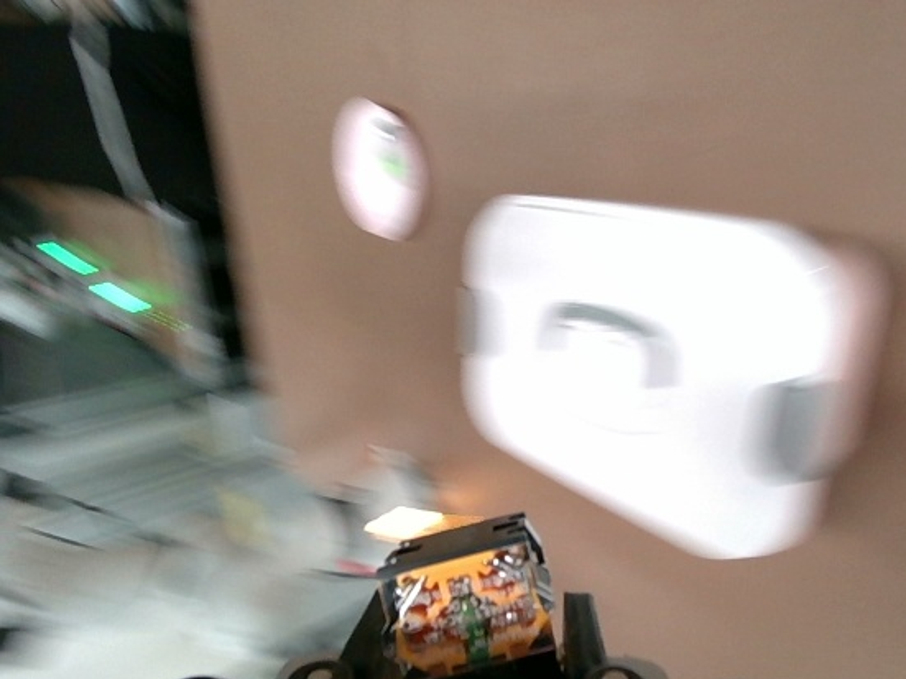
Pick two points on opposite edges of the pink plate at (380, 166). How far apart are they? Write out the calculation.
Actual span ~ 18.5 cm
Edges: (380, 106), (380, 235)
Apparent span = 235 - 106 = 129 px
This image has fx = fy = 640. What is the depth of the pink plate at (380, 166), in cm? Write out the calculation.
Distance = focal length * actual span / apparent span = 640 * 18.5 / 129 = 91.8 cm
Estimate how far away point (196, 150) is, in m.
1.616
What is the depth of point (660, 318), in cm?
43.6
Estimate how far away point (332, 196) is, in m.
1.069
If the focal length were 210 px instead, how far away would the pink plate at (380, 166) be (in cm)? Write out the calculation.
Distance = focal length * actual span / apparent span = 210 * 18.5 / 129 = 30.1 cm
